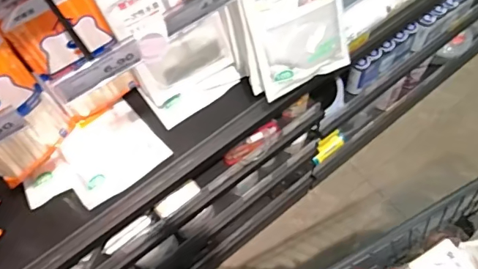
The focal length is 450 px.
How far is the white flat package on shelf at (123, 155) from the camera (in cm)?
78.2
